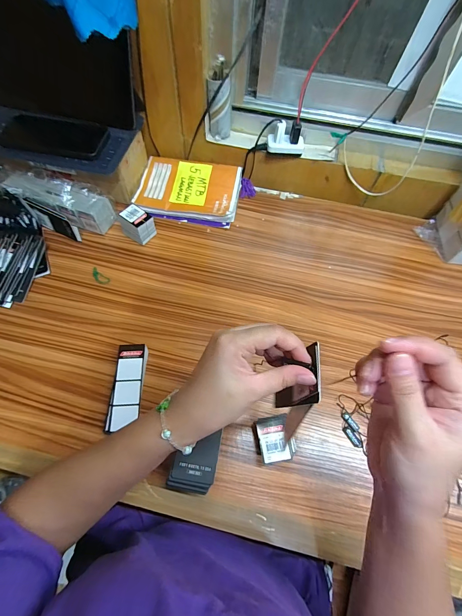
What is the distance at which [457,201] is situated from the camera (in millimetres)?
543

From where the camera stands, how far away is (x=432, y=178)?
57.6cm

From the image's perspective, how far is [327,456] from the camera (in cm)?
39.6

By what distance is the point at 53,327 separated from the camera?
46.1 cm

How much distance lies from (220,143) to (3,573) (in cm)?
66.9

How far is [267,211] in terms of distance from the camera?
607 mm

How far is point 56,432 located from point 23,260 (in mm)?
289

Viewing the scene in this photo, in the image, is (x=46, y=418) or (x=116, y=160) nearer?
(x=46, y=418)

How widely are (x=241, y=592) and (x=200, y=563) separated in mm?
58

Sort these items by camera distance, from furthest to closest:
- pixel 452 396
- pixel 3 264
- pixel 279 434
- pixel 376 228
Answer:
pixel 376 228, pixel 3 264, pixel 279 434, pixel 452 396

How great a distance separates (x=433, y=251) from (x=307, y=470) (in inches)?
18.82

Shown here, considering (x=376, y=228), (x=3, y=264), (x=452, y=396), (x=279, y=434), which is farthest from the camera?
(x=376, y=228)

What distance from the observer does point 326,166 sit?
0.582 metres

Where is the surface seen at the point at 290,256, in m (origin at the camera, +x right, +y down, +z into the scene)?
(0.114, -0.098, 0.549)

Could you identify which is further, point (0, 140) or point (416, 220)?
point (416, 220)

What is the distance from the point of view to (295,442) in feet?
1.323

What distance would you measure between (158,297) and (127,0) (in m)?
0.386

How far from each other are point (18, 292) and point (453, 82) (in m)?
0.812

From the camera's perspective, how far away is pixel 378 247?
0.569 meters

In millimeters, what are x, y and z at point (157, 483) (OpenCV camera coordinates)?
(-95, 227, 369)

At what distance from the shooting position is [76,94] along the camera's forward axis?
1.902 feet

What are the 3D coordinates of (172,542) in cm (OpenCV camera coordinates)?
(-6.7, 27.1, 33.0)

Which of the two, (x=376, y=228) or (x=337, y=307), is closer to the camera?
(x=337, y=307)
